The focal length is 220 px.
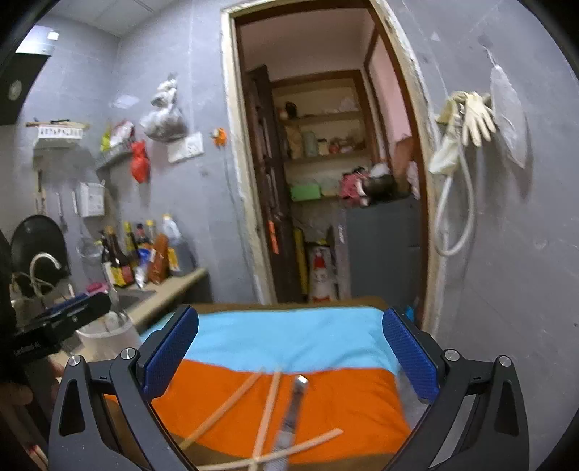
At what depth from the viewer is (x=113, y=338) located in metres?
0.213

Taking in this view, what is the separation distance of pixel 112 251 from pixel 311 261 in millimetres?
1504

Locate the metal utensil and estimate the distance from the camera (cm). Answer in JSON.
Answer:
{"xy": [295, 406], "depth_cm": 23.5}

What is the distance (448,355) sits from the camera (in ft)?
0.197

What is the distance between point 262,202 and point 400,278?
0.871m

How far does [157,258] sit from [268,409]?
74.1 cm

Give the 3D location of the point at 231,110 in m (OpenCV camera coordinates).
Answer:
(-0.215, -0.506, 0.730)

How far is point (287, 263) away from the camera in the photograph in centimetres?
164.0

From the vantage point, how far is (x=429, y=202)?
2.386 ft

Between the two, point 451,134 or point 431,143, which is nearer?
point 451,134

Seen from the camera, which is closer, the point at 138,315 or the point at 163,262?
the point at 138,315

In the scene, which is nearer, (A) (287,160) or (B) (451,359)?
(B) (451,359)

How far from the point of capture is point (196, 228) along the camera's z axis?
33.73 inches

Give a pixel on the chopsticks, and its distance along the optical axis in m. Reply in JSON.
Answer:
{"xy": [270, 409], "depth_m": 0.228}

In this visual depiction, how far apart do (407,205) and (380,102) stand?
1042mm

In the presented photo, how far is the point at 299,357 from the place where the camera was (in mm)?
326

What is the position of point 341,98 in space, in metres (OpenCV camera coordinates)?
(0.532, -1.398, 1.803)

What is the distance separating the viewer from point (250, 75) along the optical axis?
1360 mm

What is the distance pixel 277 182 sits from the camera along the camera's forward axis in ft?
5.114
